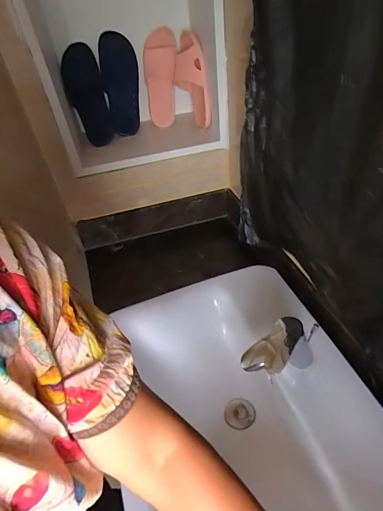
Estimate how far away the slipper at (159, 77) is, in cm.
108.6
